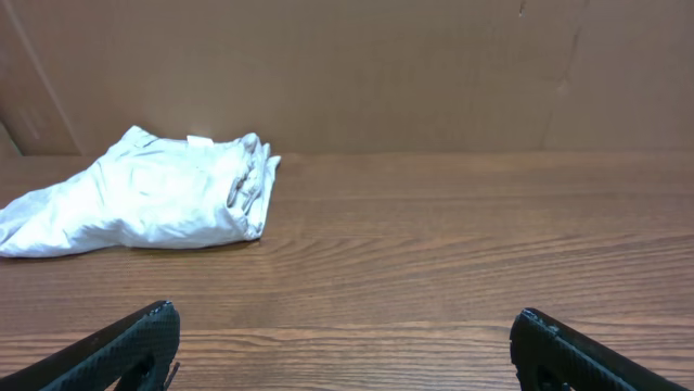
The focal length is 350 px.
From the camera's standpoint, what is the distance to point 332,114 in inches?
22.70

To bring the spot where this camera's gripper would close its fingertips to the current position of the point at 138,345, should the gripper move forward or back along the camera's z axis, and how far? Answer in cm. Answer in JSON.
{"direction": "back", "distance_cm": 1.8}

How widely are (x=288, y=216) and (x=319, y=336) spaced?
184 millimetres

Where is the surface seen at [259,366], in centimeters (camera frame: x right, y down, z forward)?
(-6.8, 13.0, 26.7)

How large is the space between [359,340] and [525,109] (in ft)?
1.606

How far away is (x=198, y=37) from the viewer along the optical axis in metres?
0.506

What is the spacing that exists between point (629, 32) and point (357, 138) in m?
0.444

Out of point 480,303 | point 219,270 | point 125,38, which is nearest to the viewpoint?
point 480,303

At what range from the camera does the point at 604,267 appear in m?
0.363

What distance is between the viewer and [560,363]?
7.5 centimetres

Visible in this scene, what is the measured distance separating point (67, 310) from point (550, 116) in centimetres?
70.1

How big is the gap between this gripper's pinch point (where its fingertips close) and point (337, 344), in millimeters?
208

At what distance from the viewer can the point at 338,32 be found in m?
0.509

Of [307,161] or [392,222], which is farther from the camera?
[307,161]

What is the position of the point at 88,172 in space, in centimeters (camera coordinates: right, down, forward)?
(-32.7, -3.0, 43.9)

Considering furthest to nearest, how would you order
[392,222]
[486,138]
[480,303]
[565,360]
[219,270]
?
[486,138], [392,222], [219,270], [480,303], [565,360]

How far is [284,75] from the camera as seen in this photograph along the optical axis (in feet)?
1.771

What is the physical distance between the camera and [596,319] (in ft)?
0.999

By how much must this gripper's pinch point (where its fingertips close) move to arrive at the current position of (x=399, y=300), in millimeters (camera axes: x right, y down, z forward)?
(49, 62, 230)

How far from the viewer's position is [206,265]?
14.43 inches

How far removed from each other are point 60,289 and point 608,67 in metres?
0.786

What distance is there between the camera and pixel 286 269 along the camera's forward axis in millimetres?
361

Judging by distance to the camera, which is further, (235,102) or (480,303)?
(235,102)

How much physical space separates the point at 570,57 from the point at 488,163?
203mm

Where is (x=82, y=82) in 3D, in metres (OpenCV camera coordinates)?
(-0.408, -0.176, 0.536)

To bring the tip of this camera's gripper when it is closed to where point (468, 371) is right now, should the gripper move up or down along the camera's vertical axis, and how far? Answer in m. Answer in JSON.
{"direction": "down", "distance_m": 0.098}

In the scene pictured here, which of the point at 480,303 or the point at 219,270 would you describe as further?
the point at 219,270
